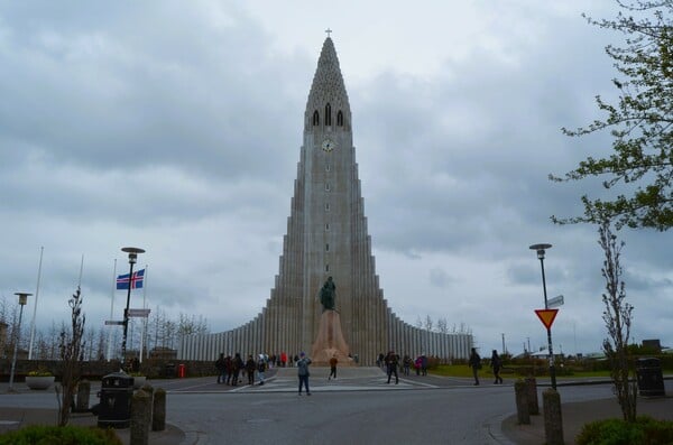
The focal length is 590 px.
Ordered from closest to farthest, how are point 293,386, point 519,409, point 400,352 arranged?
1. point 519,409
2. point 293,386
3. point 400,352

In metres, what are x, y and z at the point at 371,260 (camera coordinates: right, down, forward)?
(4.00, 4.32, 67.25)

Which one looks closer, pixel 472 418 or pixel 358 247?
pixel 472 418

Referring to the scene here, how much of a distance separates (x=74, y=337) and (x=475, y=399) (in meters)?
13.4

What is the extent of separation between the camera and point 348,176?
70.1 meters

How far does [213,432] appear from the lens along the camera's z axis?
12641 mm

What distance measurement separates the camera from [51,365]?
124ft

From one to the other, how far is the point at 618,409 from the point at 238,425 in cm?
910

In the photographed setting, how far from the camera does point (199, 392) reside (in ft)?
82.5

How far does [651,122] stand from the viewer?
42.1 ft

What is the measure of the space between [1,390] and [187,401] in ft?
39.2

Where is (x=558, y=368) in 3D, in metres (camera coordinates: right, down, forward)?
(14.56, 9.58, 39.00)

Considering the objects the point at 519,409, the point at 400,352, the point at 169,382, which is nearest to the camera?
the point at 519,409

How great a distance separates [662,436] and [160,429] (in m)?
9.53

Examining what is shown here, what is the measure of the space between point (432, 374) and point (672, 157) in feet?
105

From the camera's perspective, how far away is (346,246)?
67.8 metres

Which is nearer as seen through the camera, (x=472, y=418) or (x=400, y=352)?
(x=472, y=418)

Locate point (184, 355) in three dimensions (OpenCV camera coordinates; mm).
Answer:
(-17131, 15045, 66875)

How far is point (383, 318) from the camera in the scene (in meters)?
66.4

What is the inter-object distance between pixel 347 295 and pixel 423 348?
1051 centimetres

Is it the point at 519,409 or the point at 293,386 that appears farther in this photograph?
the point at 293,386

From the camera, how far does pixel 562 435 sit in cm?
1009

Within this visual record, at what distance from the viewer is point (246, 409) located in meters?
16.8
